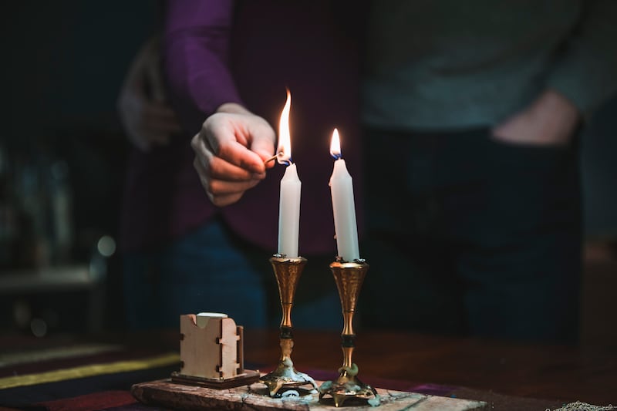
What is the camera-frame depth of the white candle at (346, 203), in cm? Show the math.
Opposite edges: (335, 128), (349, 262)
Real size across the line of sight ≈ 12.7 cm
Size in pixels = √((349 − 335)² + (262 − 128)²) = 135 px
Focal length ≈ 1660 px
Distance = focal length × real size ÷ size in pixels = 1660 × 12.7 ÷ 135 = 156.2 cm
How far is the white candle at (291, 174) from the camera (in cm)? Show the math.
Opposite edges: (287, 89), (288, 258)
Real size across the line of sight ≈ 16.4 cm
Size in pixels = √((288 − 287)² + (258 − 89)²) = 169 px
Distance = focal length × real size ÷ size in pixels = 1660 × 16.4 ÷ 169 = 161.1 cm
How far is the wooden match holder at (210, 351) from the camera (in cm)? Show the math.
Opposite edges: (171, 375), (260, 375)
Real size across the line of sight ≈ 8.9 cm
Size in pixels = 260 − 171 = 89 px
Distance = focal length × real size ÷ size in pixels = 1660 × 8.9 ÷ 89 = 166.0 cm
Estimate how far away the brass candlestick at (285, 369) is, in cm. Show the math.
Opposite edges: (276, 255), (289, 396)
Real size across the line of sight ≈ 13.9 cm
Size in pixels = √((289 − 276)² + (396 − 255)²) = 142 px
Distance = focal length × real size ÷ size in pixels = 1660 × 13.9 ÷ 142 = 162.5 cm
